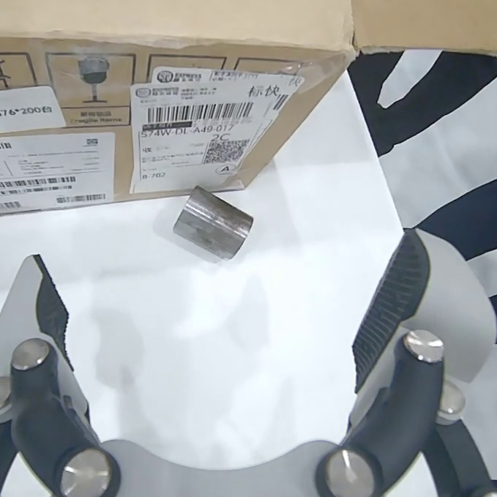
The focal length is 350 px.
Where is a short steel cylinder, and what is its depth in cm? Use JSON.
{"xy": [214, 232], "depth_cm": 25.1}
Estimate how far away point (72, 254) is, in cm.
24.5
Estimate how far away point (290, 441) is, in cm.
24.8
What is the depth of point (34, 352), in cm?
8.0
